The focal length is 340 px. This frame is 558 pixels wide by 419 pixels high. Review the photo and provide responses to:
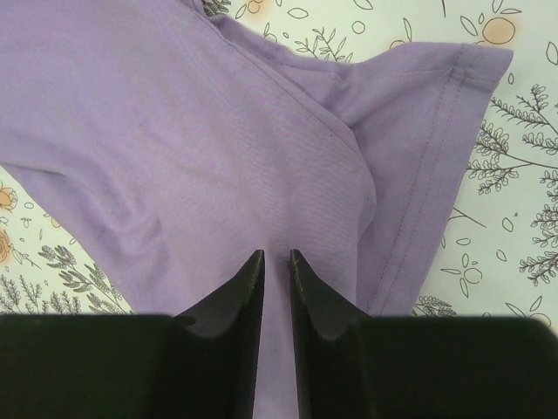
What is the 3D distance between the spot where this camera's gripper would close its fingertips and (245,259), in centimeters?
3.3

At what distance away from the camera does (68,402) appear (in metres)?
0.03

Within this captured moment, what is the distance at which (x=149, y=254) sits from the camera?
212 mm

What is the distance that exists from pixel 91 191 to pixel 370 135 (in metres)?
0.17

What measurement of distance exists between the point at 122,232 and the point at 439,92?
19.4 cm

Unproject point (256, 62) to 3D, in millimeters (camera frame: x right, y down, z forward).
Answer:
(-11, -71, 160)

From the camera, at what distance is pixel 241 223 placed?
172mm

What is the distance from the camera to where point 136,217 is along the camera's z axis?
0.693ft

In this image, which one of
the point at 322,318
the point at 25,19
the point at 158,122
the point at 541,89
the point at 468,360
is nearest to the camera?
the point at 468,360

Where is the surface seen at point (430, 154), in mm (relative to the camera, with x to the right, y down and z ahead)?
(73, -28, 164)

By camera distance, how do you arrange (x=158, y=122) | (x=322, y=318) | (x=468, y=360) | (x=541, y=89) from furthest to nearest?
1. (x=158, y=122)
2. (x=541, y=89)
3. (x=322, y=318)
4. (x=468, y=360)

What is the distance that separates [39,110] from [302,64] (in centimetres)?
17.7

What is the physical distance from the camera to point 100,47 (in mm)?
203

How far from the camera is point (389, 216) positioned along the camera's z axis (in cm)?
17.3

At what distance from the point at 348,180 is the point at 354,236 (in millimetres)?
26

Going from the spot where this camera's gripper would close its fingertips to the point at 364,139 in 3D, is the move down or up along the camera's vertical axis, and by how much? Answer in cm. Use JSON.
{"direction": "up", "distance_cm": 5.6}

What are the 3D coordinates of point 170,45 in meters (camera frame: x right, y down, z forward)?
(-0.052, -0.080, 0.163)

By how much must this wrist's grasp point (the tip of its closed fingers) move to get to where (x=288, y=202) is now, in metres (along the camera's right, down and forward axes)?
(0.005, -0.024, 0.007)

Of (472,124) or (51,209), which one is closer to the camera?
(472,124)

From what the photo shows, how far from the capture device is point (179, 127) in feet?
0.58

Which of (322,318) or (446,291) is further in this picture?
(446,291)

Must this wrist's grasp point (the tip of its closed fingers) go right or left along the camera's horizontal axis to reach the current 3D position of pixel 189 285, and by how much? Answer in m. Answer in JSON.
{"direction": "left", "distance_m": 0.051}

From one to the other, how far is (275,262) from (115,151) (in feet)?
0.41

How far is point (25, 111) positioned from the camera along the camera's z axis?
226mm

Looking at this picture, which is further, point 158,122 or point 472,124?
point 158,122

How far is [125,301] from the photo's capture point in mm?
229

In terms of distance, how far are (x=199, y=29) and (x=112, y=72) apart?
77 mm
